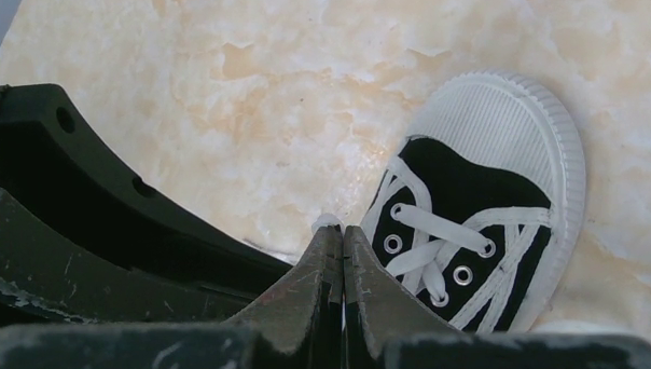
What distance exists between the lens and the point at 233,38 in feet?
1.166

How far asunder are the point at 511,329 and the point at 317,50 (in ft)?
0.693

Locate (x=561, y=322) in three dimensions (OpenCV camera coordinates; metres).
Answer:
(0.116, 0.067, 0.222)

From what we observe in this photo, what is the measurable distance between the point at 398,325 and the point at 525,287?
0.146 meters

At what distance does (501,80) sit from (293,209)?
15.5cm

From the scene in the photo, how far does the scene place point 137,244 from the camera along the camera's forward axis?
156 millimetres

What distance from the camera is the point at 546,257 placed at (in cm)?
19.8

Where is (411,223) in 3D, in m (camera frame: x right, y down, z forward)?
(0.040, 0.018, 0.213)

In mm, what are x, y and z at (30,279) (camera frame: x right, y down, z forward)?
(-64, 21, 105)

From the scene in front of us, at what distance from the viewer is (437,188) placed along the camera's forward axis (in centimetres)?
21.8

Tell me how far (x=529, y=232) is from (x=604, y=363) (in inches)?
7.06

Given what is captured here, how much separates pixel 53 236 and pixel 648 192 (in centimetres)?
23.7

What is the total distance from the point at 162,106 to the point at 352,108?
0.175 meters

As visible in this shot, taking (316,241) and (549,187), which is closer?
(316,241)

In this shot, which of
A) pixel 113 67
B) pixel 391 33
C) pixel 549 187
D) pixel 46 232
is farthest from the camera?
pixel 113 67

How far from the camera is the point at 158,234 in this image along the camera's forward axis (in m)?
0.155

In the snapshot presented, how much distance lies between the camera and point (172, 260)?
16.4cm

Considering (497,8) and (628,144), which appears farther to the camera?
(497,8)

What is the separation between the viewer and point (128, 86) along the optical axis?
410 millimetres

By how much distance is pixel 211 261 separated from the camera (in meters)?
0.167

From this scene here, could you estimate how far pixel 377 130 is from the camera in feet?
0.936

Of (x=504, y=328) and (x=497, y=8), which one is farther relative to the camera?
(x=497, y=8)

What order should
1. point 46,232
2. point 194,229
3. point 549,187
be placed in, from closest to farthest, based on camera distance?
point 46,232, point 194,229, point 549,187
